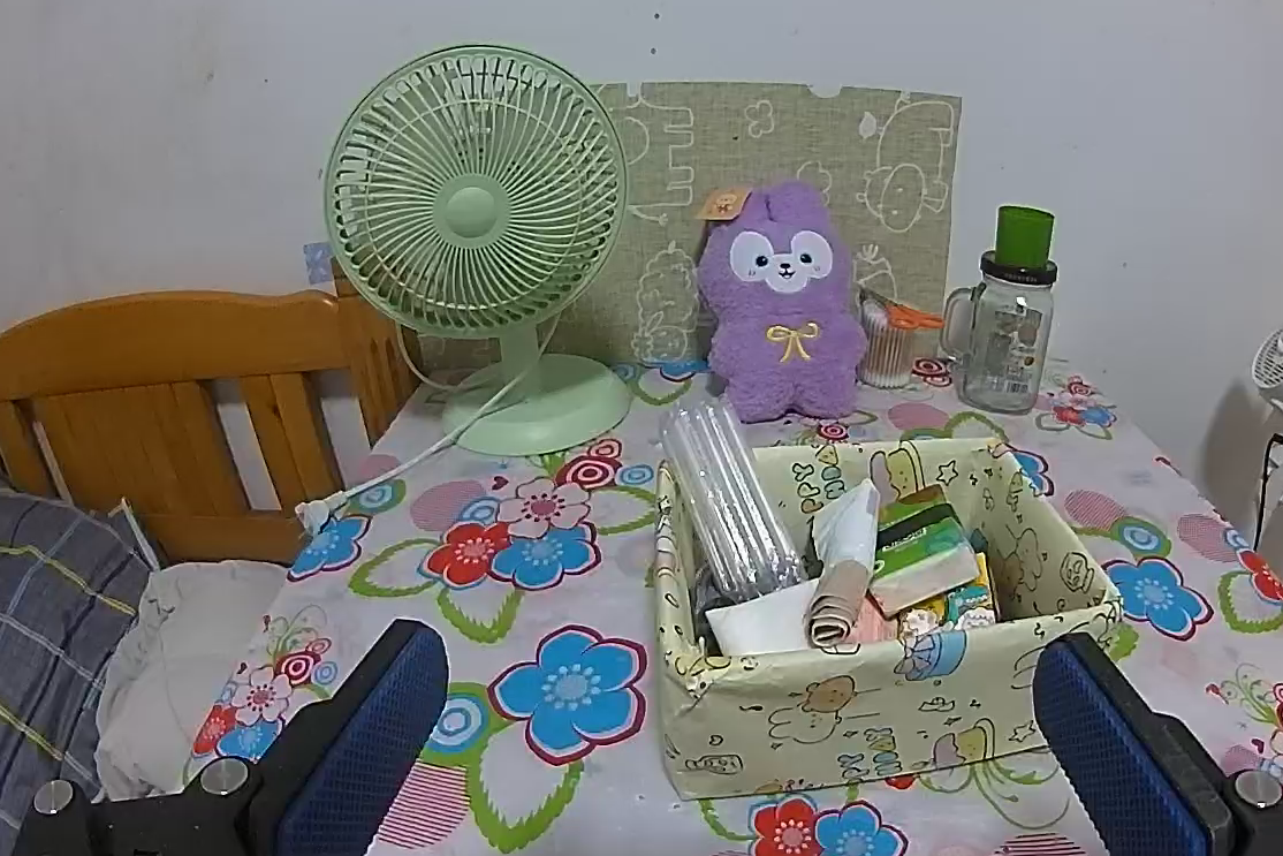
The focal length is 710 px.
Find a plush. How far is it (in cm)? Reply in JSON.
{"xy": [787, 320], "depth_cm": 59.5}
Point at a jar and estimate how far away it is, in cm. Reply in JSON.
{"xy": [1002, 332], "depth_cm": 60.2}
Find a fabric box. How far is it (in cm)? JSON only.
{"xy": [841, 713], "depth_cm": 26.3}
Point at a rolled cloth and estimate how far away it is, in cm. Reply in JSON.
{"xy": [841, 604], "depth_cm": 30.4}
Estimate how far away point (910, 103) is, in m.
0.628
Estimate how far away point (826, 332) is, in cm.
60.2
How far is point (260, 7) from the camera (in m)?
0.511
